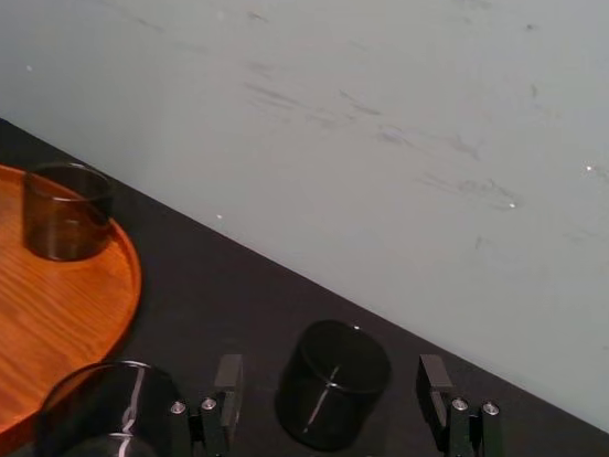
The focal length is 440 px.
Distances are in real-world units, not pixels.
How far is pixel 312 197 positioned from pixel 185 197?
15.8cm

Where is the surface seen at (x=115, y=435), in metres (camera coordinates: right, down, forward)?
(-0.109, 0.119, 0.248)

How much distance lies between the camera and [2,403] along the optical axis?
0.244m

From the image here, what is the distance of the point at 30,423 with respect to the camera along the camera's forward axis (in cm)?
22.8

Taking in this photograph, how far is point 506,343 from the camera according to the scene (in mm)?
422

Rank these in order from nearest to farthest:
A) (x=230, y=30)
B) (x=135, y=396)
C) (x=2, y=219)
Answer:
1. (x=135, y=396)
2. (x=2, y=219)
3. (x=230, y=30)

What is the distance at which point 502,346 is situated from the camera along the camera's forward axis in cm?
42.4

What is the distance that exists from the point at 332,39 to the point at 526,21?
16.1 centimetres

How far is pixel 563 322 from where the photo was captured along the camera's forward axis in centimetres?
39.7

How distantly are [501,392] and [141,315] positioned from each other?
1.088 ft

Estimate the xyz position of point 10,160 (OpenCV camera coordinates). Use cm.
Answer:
(-32.9, -7.6, 49.2)

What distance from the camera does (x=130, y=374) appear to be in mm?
233

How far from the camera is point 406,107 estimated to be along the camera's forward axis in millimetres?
392

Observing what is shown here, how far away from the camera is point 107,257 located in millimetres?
385

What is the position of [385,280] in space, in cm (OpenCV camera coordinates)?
(8.4, 5.4, 44.8)

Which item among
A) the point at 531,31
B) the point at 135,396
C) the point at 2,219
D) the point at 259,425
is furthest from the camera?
the point at 2,219

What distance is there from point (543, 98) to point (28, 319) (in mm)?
425

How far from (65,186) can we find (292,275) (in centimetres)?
22.9

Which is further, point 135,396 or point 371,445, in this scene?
point 371,445

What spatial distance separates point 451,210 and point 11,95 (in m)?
0.563

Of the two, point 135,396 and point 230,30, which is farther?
point 230,30

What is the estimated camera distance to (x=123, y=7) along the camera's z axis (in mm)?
470

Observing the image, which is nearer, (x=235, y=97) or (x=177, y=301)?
(x=177, y=301)
